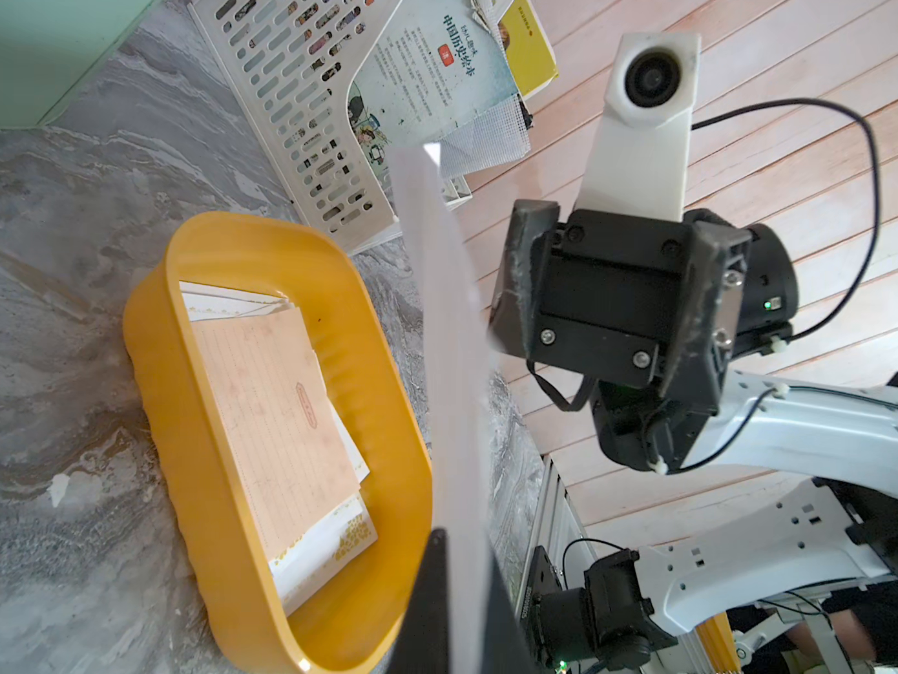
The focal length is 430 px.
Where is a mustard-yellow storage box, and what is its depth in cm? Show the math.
Pixel: (225, 249)
Endpoints: (166, 478), (409, 406)
Size in pixels = √((409 − 166)² + (478 − 406)²) = 253 px
Real size ≈ 16.2 cm
Depth = focal length × real size / size in pixels = 430 × 16.2 / 253 = 27.5 cm
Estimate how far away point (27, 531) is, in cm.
17.6
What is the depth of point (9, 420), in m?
0.184
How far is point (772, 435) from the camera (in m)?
0.293
